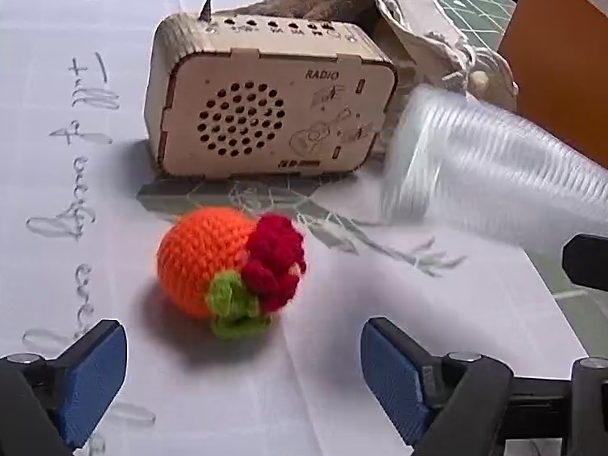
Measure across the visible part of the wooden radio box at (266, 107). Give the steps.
Physical size ~ 7.9 cm
Edge pixels: (253, 175), (284, 17)
Size in the image = sqrt((284 - 253)**2 + (175 - 17)**2) = 161 px
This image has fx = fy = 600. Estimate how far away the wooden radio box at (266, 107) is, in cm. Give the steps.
Distance from the camera = focal length * physical size / size in the image = 600 * 7.9 / 161 = 29.4 cm
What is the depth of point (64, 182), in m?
0.273
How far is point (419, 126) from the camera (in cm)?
19.8
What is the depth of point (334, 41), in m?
0.279
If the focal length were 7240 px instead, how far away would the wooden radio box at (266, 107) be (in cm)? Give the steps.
Distance from the camera = focal length * physical size / size in the image = 7240 * 7.9 / 161 = 355.3 cm
